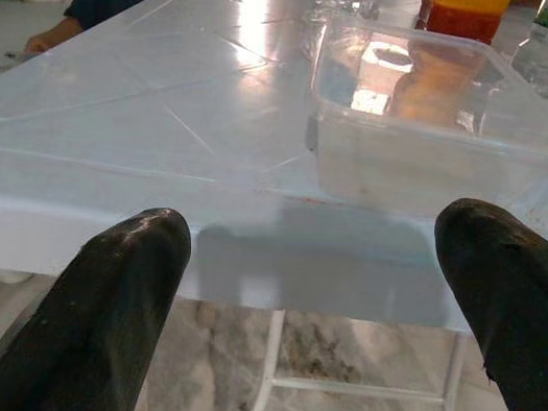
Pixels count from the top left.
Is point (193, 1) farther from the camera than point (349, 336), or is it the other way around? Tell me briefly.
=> That's point (349, 336).
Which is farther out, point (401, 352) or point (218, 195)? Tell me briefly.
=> Point (401, 352) is deeper.
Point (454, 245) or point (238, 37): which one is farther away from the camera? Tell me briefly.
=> That would be point (238, 37).
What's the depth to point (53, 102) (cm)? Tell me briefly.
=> It's about 24.5 cm away.
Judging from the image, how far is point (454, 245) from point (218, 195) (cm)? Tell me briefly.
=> Best guess: 11.7 cm.
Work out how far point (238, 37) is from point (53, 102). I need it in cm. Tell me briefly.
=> Estimated: 21.4 cm.
